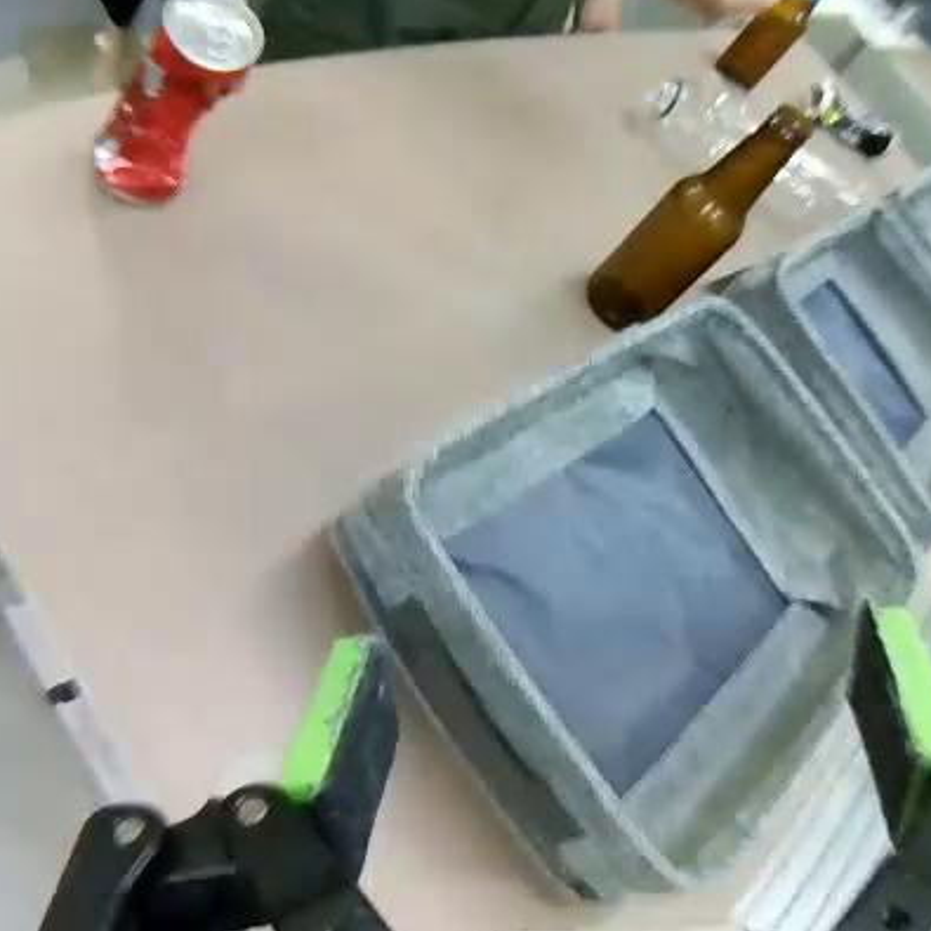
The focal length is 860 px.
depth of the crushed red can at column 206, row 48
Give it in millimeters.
365 millimeters
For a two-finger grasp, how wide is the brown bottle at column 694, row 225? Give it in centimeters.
5.0 centimeters
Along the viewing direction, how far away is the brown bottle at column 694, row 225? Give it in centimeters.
49.4 centimeters
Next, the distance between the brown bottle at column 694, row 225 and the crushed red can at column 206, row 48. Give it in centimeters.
29.5 centimeters
